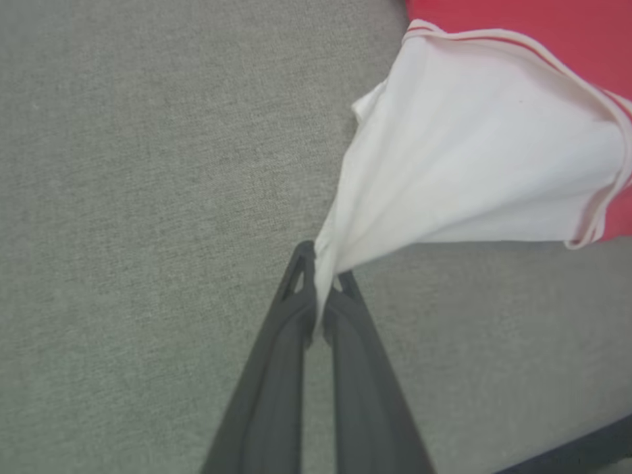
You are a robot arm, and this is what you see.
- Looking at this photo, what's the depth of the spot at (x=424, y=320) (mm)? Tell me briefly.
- Looking through the camera, the spot at (x=424, y=320) is about 152 mm away.
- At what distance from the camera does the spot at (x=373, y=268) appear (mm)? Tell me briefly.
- From where the picture was taken, the spot at (x=373, y=268) is about 155 mm away.
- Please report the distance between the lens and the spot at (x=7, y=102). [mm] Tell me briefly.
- The z-distance from the camera to the spot at (x=7, y=102) is 184 mm.
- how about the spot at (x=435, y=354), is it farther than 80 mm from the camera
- Yes.
